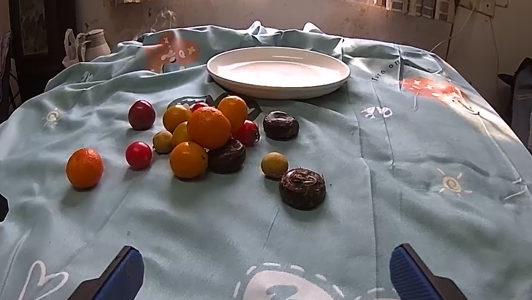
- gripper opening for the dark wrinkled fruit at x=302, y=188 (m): 0.042
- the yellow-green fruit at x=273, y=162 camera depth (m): 0.297
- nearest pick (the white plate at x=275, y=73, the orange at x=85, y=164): orange
